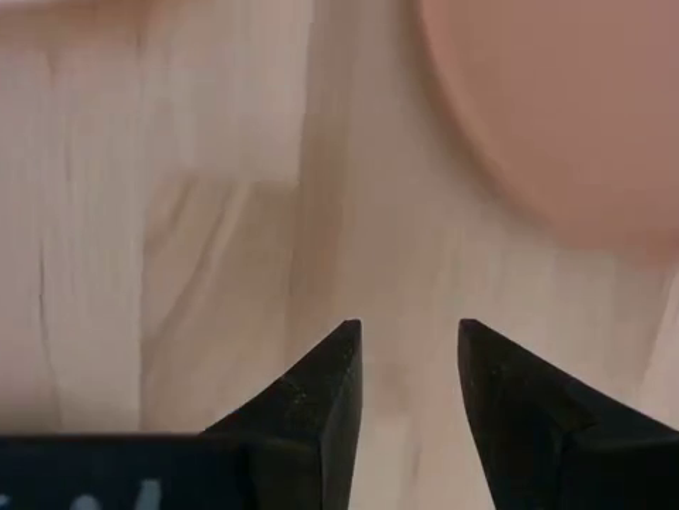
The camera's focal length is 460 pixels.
distance the spot at pixel (350, 53) and the spot at pixel (61, 230)
Use millimeters. Just the number.
102

Need depth of the spot at pixel (184, 149) from the camera. Use millimeters. Just the number.
141

Please compute the straight-line distance between the spot at pixel (159, 159) and the spot at pixel (418, 361). Use millimeters. Just the number.
105

The spot at pixel (350, 53) is how far from the camera, in millimeters? Just the number.
139

